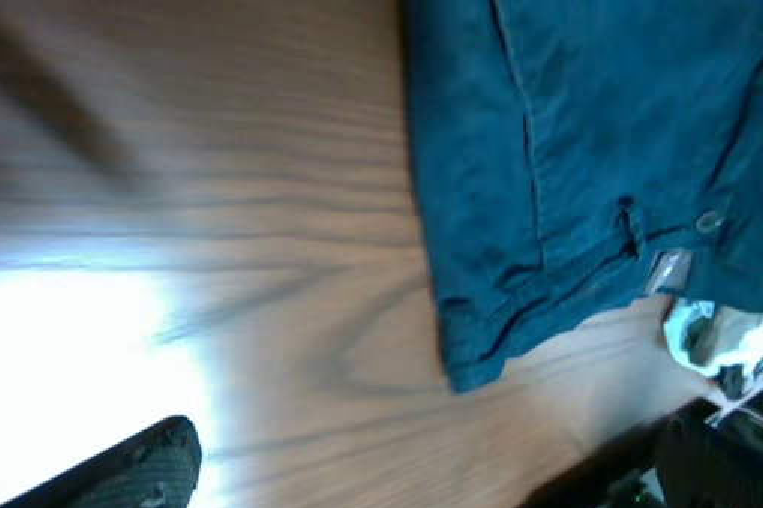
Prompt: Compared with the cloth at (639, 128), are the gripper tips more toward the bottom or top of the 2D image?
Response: bottom

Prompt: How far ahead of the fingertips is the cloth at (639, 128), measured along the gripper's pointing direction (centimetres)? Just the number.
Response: 18.9

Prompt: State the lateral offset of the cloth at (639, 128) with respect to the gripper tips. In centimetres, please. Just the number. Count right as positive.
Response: 11.0

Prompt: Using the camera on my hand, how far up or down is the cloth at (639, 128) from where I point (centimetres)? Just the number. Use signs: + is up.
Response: 2.8

